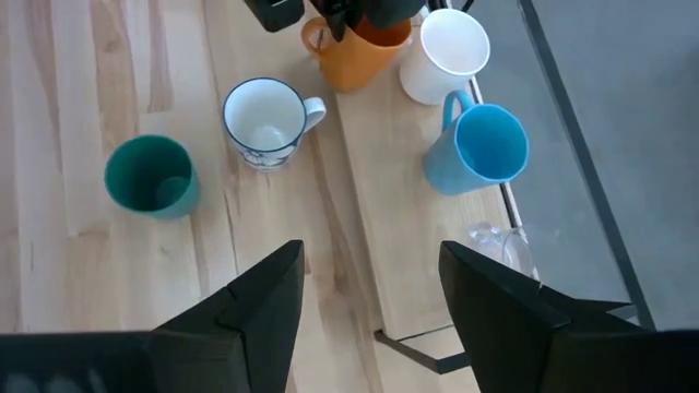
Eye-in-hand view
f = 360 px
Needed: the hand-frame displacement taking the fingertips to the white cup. right 111 millimetres; up 68 millimetres; forward 343 millimetres
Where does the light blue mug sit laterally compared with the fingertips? right 148 millimetres
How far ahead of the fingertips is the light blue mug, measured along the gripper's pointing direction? 321 millimetres
